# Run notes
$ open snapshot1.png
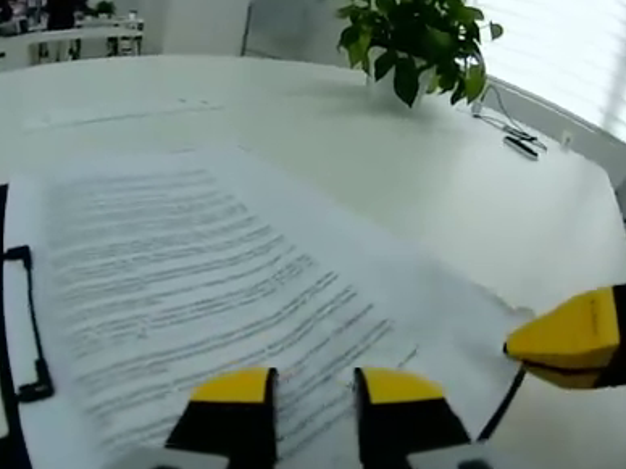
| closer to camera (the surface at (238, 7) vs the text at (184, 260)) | text at (184, 260) |
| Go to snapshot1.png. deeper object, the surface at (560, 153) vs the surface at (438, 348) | surface at (560, 153) |
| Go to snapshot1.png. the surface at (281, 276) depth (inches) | 6.9 |
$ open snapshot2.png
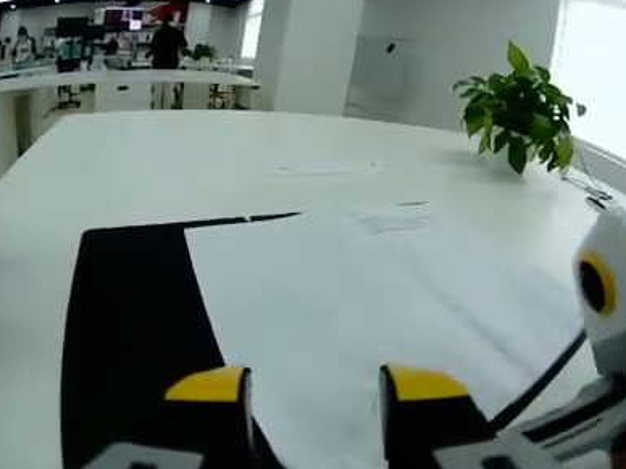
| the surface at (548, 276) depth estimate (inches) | 13.2 |
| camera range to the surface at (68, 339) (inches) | 7.2 |
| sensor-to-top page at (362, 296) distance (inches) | 11.0 |
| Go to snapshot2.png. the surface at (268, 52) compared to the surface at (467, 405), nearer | surface at (467, 405) |
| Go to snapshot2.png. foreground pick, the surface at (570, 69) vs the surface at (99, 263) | surface at (99, 263) |
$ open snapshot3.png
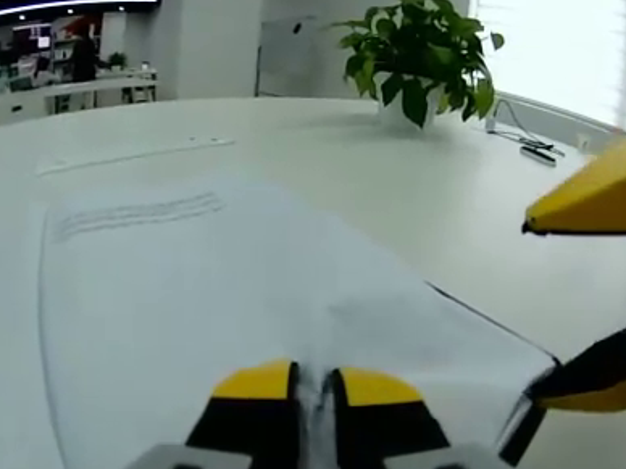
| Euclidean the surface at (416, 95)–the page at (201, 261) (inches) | 23.1 |
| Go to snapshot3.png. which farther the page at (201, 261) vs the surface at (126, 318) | page at (201, 261) |
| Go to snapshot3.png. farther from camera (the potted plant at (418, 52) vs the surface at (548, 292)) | potted plant at (418, 52) |
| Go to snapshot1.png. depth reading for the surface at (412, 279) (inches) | 7.6 |
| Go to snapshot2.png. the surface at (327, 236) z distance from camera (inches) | 14.2 |
